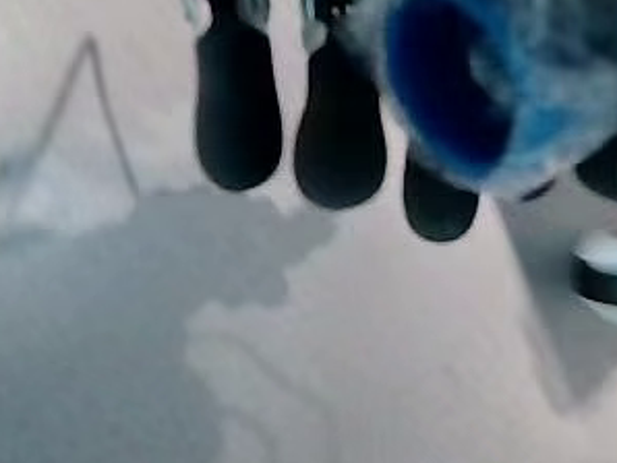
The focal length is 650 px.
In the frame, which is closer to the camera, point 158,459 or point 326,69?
point 326,69

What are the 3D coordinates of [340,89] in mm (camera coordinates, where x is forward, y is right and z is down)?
(120, 6, -26)

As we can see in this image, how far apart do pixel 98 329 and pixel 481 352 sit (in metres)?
0.262

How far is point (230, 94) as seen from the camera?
12.5cm

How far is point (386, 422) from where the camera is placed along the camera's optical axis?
0.453m

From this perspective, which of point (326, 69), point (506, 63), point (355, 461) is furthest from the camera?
point (355, 461)

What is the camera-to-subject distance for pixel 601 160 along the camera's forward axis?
9.3 cm

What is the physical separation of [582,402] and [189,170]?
362mm

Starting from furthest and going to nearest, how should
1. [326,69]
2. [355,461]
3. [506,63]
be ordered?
1. [355,461]
2. [326,69]
3. [506,63]

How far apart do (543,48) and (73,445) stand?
0.382 meters

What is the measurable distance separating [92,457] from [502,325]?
0.943 ft

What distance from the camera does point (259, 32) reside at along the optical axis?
12.9 cm

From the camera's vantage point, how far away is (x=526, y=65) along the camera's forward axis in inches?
3.00

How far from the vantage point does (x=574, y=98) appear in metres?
0.077

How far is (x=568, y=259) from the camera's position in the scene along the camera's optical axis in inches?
19.79

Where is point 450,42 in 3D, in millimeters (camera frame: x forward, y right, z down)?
(82, 18, -25)

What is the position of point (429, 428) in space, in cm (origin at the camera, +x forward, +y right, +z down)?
(46.4, 8.8, 14.4)

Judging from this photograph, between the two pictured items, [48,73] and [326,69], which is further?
[48,73]

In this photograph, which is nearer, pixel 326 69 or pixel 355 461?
pixel 326 69

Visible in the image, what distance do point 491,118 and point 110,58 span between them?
1.138ft

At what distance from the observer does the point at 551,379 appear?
0.499m

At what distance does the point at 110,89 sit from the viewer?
39.3cm
